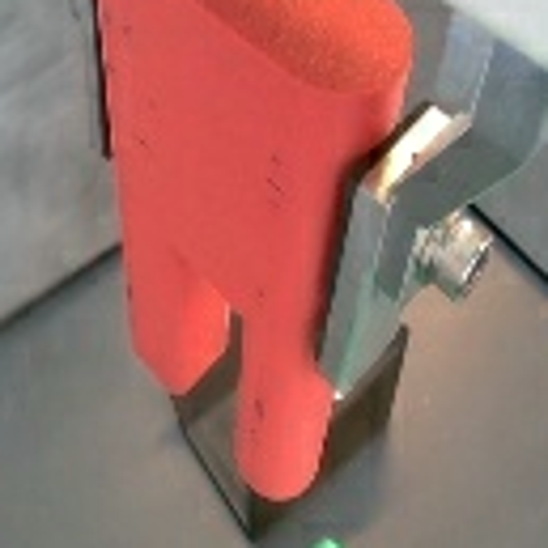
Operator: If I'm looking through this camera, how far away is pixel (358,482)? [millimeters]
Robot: Roughly 445 mm.
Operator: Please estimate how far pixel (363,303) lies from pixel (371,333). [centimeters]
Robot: Roughly 1.1 cm in a straight line.
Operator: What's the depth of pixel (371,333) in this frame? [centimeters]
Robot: 13.6 cm.
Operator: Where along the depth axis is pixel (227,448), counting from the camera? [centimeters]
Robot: About 44.4 cm from the camera.
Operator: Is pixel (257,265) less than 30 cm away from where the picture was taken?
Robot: yes
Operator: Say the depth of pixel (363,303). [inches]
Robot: Around 5.0 in.
